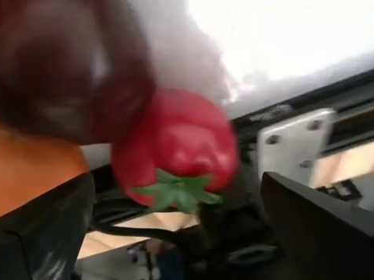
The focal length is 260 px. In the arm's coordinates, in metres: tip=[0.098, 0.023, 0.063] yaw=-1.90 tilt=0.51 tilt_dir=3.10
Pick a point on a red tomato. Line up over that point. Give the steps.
Red tomato: at (174, 155)
Spot straight below the gripper: (153, 84)
Offset right in the picture ≈ 0.001 m
Offset up in the picture ≈ 0.004 m
Picture right, in the arm's axes = (cos(yaw), sin(yaw)) = (cos(-1.90), sin(-1.90)) = (-0.323, -0.946)
Picture up, in the arm's axes = (-sin(yaw), cos(yaw)) = (0.946, -0.323)
Move = offset right · picture right + offset up · picture up = 0.001 · (-0.323, -0.946) + 0.004 · (0.946, -0.323) = (0.003, -0.002) m
Goal = tip + move = (0.098, 0.023) + (0.003, -0.002) = (0.101, 0.021) m
Distance to move = √(0.003² + (-0.002)²) = 0.004 m
Already lined up (within 0.02 m)? 0.004 < 0.02, so yes
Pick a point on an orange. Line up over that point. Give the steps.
Orange: at (4, 183)
Spot straight below the gripper: (153, 84)
Offset right in the picture ≈ -0.075 m
Offset up in the picture ≈ -0.001 m
Picture right, in the arm's axes = (cos(yaw), sin(yaw)) = (cos(-1.90), sin(-1.90)) = (-0.323, -0.946)
Picture up, in the arm's axes = (-sin(yaw), cos(yaw)) = (0.946, -0.323)
Move = offset right · picture right + offset up · picture up = -0.075 · (-0.323, -0.946) + (-0.001) · (0.946, -0.323) = (0.023, 0.071) m
Goal = tip + move = (0.098, 0.023) + (0.023, 0.071) = (0.121, 0.094) m
Distance to move = √(0.023² + 0.071²) = 0.075 m
Already lined up (within 0.02 m)? 0.075 ≥ 0.02, so no
